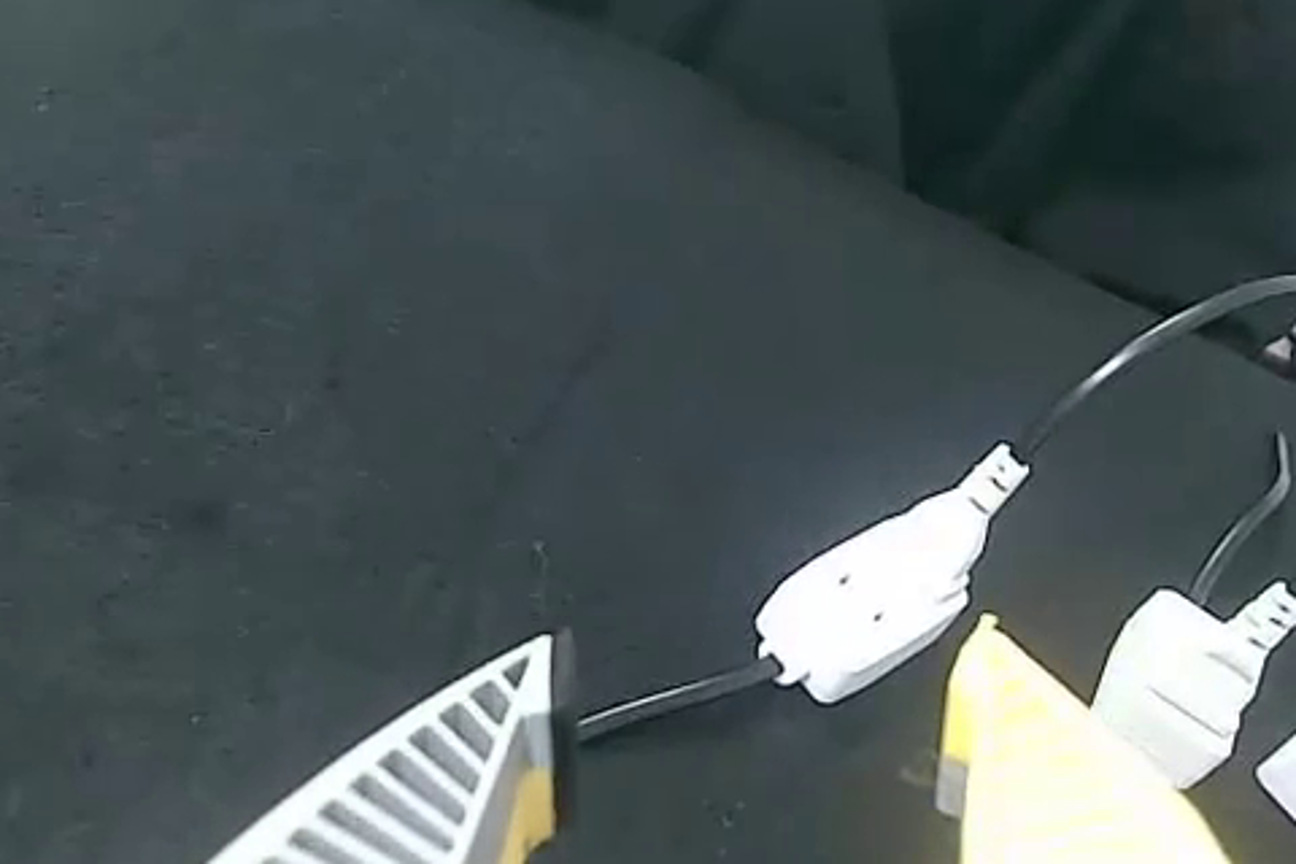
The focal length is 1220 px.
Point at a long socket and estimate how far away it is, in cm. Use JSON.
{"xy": [876, 600], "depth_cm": 28.7}
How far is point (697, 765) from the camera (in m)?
0.267
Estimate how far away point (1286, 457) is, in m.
0.410
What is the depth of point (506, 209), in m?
0.368
